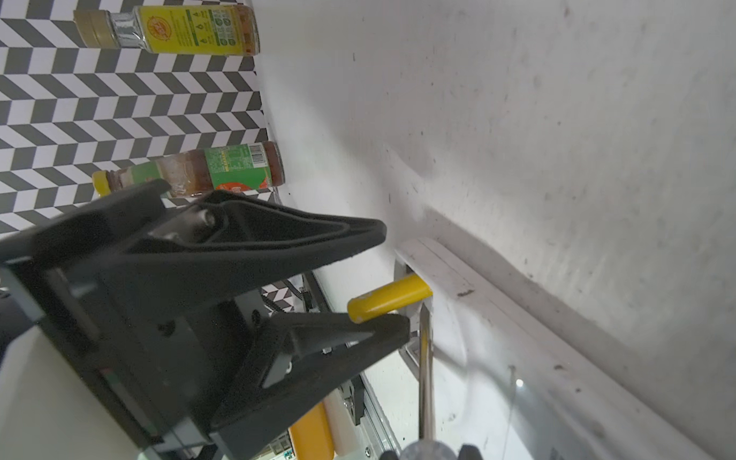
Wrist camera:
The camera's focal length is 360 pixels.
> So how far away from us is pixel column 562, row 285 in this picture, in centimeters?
Somewhere near 8 centimeters.
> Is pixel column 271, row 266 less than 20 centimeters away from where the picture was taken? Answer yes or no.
yes
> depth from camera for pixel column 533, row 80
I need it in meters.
Around 0.08 meters.
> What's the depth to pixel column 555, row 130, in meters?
Around 0.08 meters.
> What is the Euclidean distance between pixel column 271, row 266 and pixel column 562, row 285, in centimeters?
Just about 9 centimeters.
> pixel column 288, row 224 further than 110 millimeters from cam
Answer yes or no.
yes
